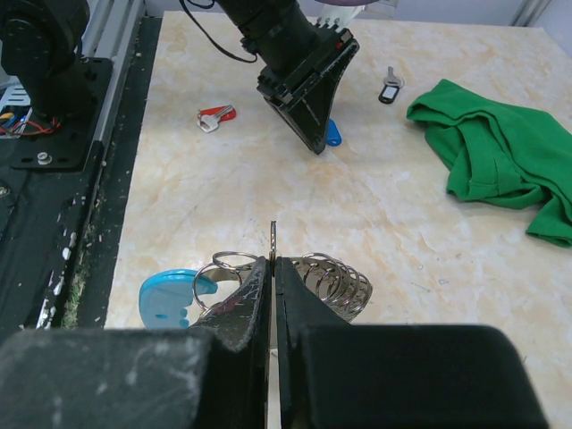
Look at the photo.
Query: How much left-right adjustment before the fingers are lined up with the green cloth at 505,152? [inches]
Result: 9.8 in to the right
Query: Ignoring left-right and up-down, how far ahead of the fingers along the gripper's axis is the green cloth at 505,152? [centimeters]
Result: roughly 22.4 cm
